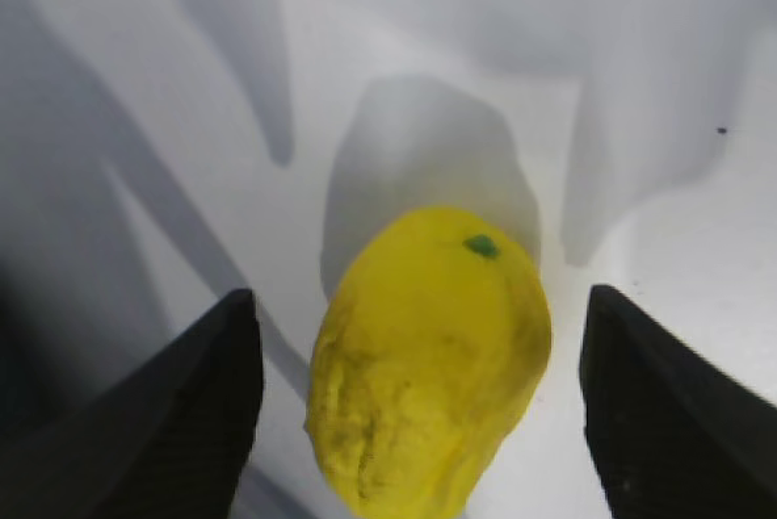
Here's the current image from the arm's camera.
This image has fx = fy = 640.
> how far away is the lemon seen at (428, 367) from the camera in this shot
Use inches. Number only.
4.6
